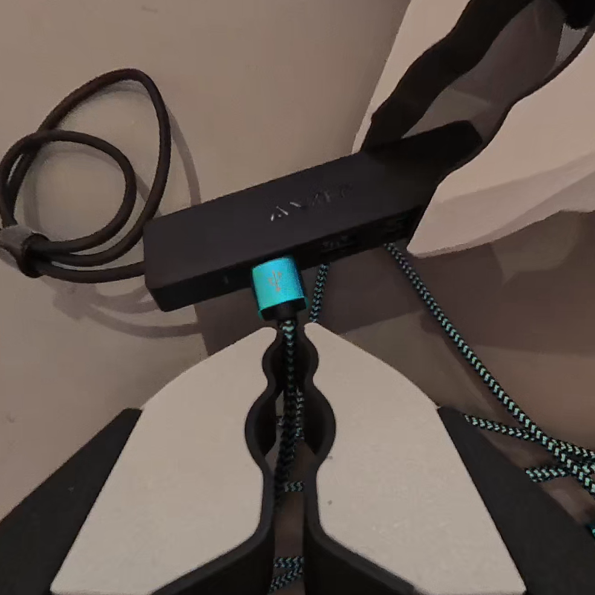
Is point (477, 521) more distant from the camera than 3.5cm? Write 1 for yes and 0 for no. 1
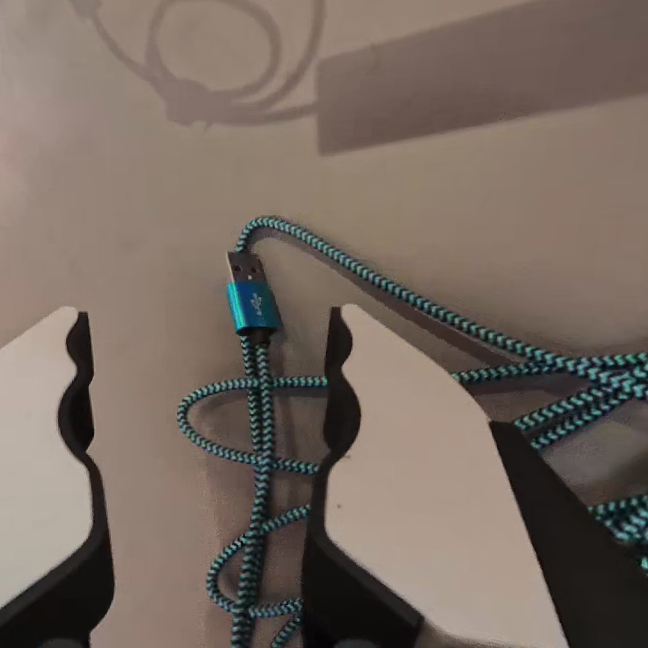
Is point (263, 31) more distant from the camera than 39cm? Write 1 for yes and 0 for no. 0
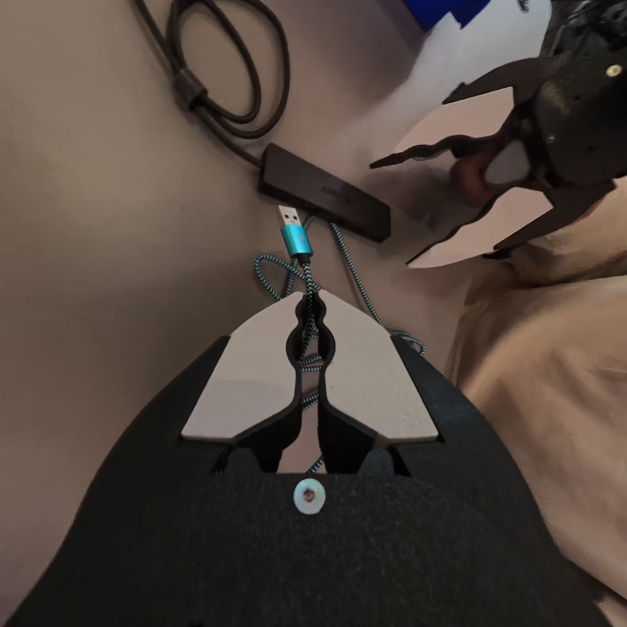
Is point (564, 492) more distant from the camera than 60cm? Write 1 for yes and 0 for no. 0
